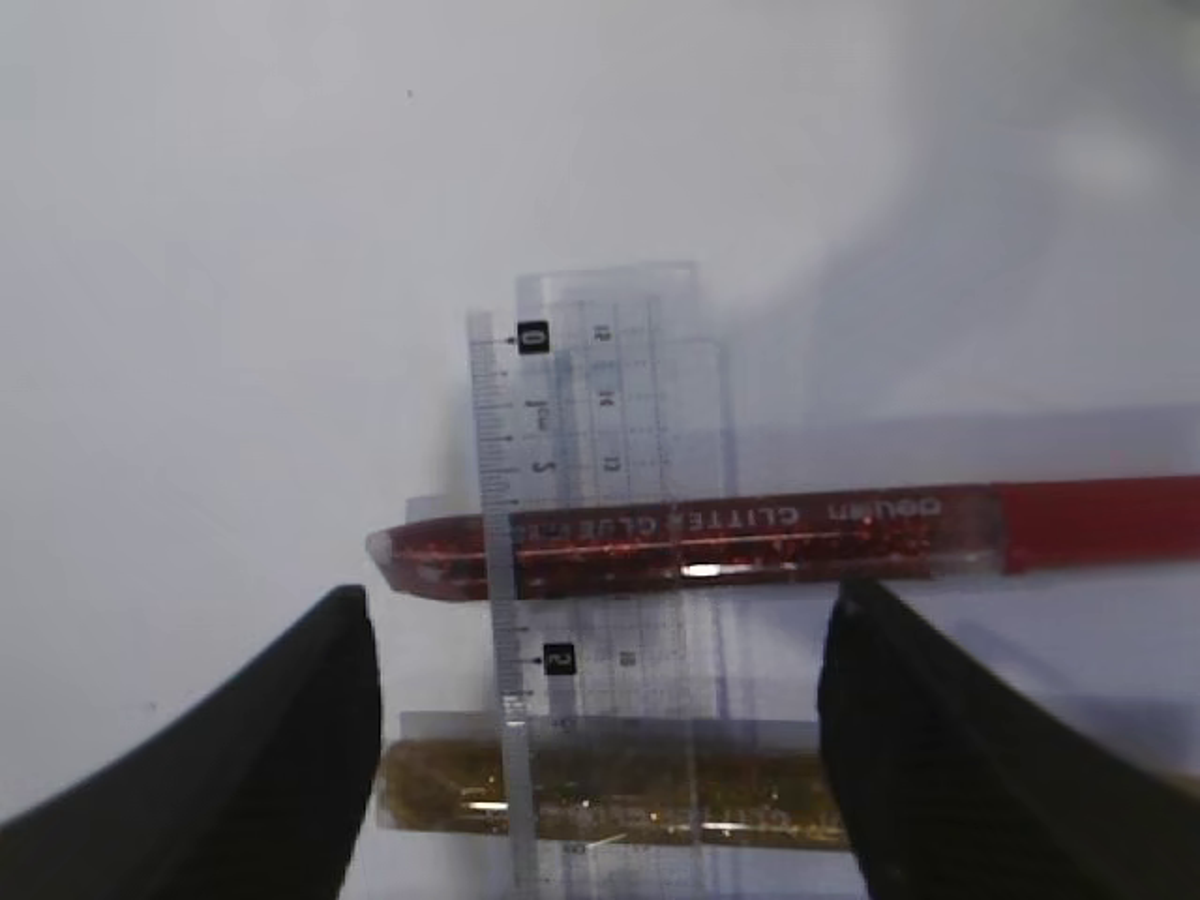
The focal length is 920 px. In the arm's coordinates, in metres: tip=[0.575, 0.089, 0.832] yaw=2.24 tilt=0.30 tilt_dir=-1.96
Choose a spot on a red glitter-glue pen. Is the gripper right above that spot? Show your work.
Red glitter-glue pen: pixel (788, 535)
Where the gripper would land: (614, 552)
Error right in the picture: about 0.027 m
Error up in the picture: about 0.004 m
Picture right, in the arm's axes = (cos(yaw), sin(yaw)) = (cos(2.24), sin(2.24)) = (-0.620, 0.784)
Picture up, in the arm's axes = (-sin(yaw), cos(yaw)) = (-0.784, -0.620)
Move = error right * picture right + error up * picture up = 0.027 * (-0.620, 0.784) + 0.004 * (-0.784, -0.620) = (-0.020, 0.019) m
New position = tip + move = (0.575, 0.089) + (-0.020, 0.019) = (0.555, 0.108) m
Length of the move = sqrt((-0.020)^2 + 0.019^2) = 0.028 m
Lined up (within 0.02 m)? 0.028 >= 0.02, so no
